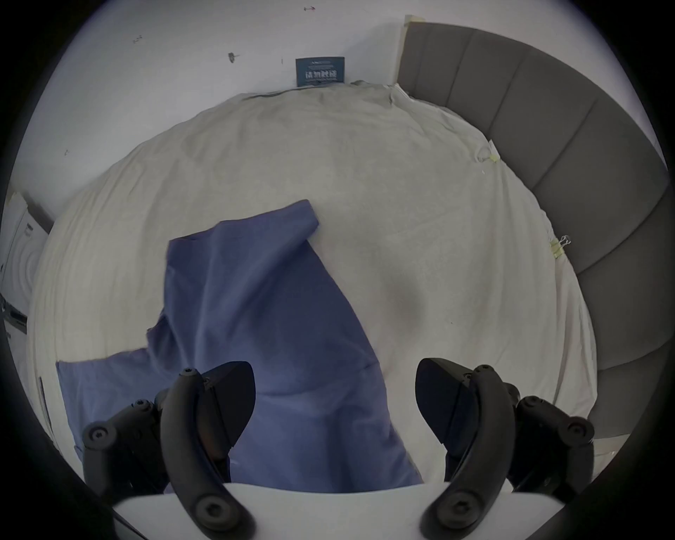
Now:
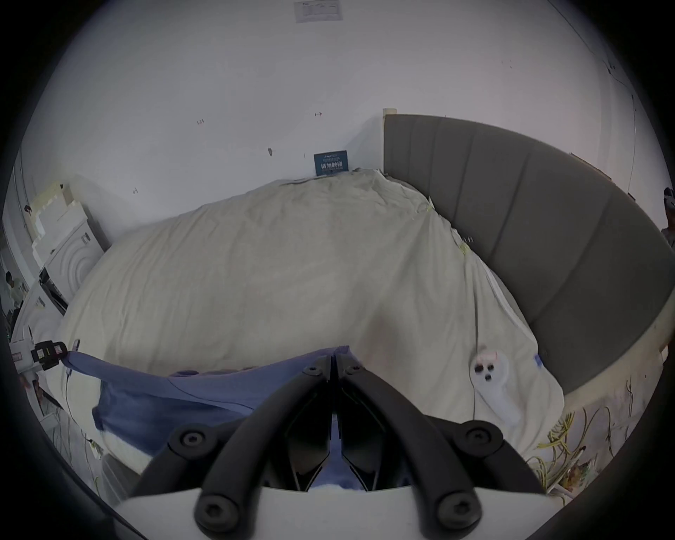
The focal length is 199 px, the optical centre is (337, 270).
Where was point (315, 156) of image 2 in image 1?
[298, 61]
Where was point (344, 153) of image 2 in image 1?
[340, 60]
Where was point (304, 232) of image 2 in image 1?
[280, 173]
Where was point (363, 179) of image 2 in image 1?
[372, 93]
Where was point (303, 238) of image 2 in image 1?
[279, 188]
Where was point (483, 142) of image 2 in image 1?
out of view
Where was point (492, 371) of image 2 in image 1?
out of view
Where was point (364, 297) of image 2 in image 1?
hidden
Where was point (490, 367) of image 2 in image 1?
out of view
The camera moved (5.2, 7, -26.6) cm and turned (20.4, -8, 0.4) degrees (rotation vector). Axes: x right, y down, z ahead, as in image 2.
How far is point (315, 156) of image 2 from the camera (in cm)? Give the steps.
Match in image 1: (298, 61)
Lens distortion: too large to triangulate
Depth ≈ 94.9 cm
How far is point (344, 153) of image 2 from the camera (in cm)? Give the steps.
Match in image 1: (340, 60)
Lens distortion: too large to triangulate
Depth ≈ 95.9 cm
